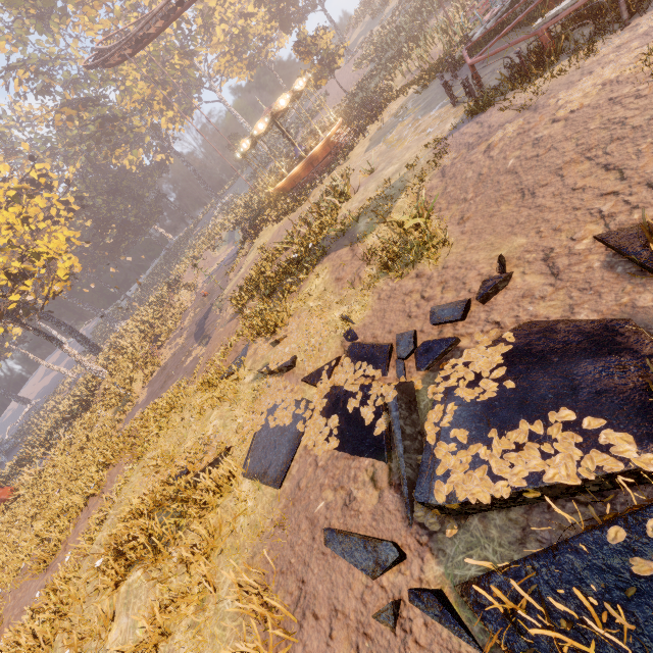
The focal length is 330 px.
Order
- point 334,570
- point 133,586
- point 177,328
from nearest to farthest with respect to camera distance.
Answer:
point 334,570 < point 133,586 < point 177,328

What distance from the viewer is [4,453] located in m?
56.3

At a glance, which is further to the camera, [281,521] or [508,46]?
[508,46]

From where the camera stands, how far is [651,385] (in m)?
2.60

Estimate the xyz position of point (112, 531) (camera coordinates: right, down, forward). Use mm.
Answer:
(-4511, 4317, 6891)

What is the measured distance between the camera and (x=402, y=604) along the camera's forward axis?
3.09 meters

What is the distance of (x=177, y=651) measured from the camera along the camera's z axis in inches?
181

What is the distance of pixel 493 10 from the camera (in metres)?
9.93

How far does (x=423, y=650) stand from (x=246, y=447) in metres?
4.76

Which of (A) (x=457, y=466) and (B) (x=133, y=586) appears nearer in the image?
(A) (x=457, y=466)

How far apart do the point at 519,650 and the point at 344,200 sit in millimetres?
12975

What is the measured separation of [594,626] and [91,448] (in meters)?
20.7

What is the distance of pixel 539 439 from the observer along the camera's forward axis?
298 cm

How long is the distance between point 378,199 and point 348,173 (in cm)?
640

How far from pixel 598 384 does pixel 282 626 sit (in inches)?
168

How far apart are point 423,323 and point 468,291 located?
2.84 feet

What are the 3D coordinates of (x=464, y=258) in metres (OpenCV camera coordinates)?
(2.48, -1.22, 5.85)

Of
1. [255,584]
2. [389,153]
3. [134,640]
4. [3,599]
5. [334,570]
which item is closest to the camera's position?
[334,570]

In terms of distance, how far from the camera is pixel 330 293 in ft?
28.0

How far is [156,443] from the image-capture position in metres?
8.95

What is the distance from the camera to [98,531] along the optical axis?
7.33m

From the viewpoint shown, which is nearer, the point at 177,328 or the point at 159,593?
the point at 159,593

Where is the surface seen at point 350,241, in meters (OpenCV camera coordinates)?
(0.72, -2.56, 9.81)
